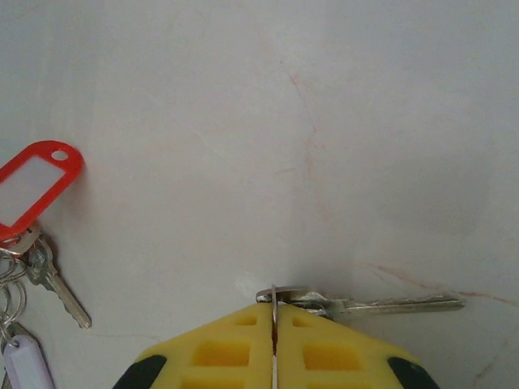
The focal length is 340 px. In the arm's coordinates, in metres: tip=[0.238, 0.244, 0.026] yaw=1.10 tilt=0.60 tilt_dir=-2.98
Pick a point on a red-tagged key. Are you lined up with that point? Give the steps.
Red-tagged key: at (40, 172)
Going straight down, the gripper lands at: (292, 305)
Offset right in the image ≈ -0.106 m
Offset up in the image ≈ 0.045 m
Image right, in the arm's axes = (cos(yaw), sin(yaw)) = (cos(1.10), sin(1.10)) = (0.454, 0.891)
Image up, in the arm's axes = (-sin(yaw), cos(yaw)) = (-0.891, 0.454)
Move = offset right × image right + offset up × image up = -0.106 × (0.454, 0.891) + 0.045 × (-0.891, 0.454) = (-0.088, -0.074) m
Target = tip + move = (0.238, 0.244) + (-0.088, -0.074) = (0.150, 0.170) m
Length of the move = √((-0.088)² + (-0.074)²) = 0.115 m
Lined up (within 0.02 m)? 0.115 ≥ 0.02, so no
